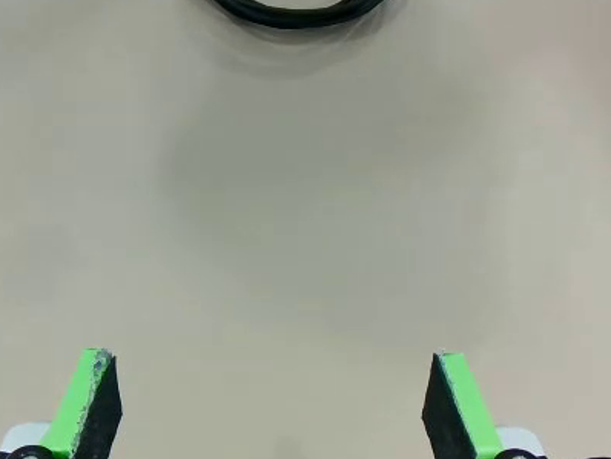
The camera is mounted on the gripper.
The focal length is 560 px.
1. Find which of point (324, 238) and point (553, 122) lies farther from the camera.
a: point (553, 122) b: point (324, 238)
a
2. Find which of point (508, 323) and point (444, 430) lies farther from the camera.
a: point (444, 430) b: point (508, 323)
b
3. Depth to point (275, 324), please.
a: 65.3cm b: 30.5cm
b
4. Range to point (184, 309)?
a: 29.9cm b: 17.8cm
a
